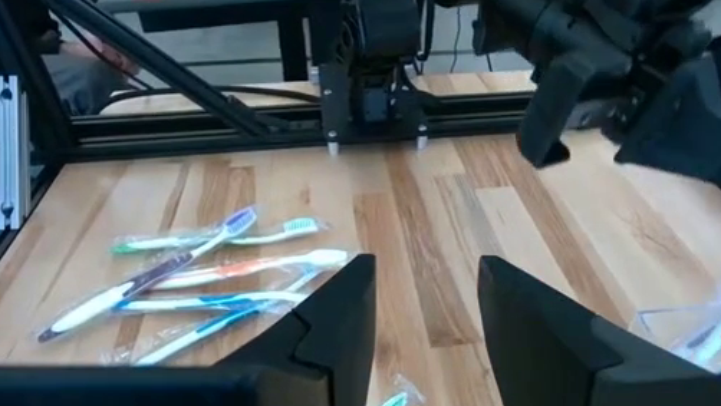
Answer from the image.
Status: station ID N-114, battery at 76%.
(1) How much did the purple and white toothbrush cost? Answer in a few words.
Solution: Can't tell from the photo.
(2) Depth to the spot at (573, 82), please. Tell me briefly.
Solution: Around 19.0 cm.
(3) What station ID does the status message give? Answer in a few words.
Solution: Station ID N-114.
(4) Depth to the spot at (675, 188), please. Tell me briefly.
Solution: Depth: 49.1 cm.
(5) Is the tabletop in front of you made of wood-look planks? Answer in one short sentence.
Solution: Yes, the tabletop has a wood-plank look.
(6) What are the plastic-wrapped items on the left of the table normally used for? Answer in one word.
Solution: Toothbrushing
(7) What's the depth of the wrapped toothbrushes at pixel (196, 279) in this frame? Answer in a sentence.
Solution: I'd say 39.5 cm.
